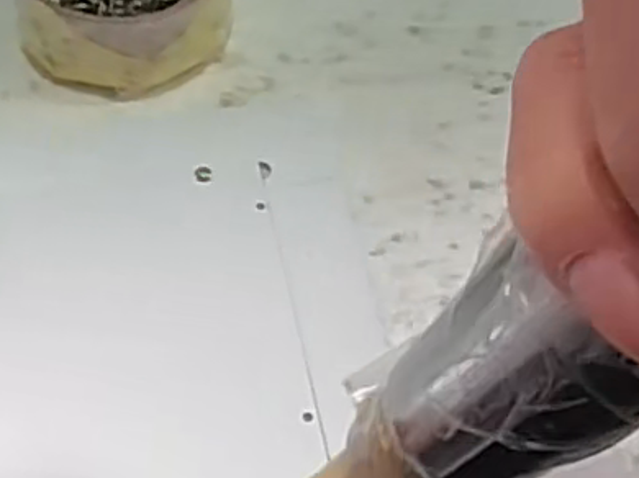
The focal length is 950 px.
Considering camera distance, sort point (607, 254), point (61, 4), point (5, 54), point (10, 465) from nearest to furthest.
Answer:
point (607, 254)
point (10, 465)
point (61, 4)
point (5, 54)

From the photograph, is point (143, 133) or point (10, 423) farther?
point (143, 133)

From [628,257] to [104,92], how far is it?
305 mm

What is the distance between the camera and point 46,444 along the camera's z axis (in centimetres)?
28.5

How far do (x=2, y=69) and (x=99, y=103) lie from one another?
4.5 centimetres

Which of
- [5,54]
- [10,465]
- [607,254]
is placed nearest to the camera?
[607,254]

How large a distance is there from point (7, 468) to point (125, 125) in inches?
5.72

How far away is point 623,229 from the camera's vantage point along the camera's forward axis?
112mm

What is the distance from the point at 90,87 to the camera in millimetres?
386

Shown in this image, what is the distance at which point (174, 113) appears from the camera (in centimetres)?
37.1

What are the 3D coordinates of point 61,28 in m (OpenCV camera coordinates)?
(-0.097, -0.079, 0.353)

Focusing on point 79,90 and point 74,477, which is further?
point 79,90

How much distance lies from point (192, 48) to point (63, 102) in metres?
0.057

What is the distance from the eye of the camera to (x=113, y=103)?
379 mm

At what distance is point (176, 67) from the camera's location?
37.7cm

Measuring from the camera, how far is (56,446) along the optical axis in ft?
0.933

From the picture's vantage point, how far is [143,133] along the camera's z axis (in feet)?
1.202

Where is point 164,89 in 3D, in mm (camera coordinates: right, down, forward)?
(-62, -60, 380)

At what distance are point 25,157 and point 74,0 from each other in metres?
0.063

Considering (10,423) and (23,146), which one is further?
(23,146)

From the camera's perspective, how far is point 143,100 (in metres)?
0.379

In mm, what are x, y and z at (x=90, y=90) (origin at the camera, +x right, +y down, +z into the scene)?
(-94, -61, 386)

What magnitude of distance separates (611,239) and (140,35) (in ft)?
0.901
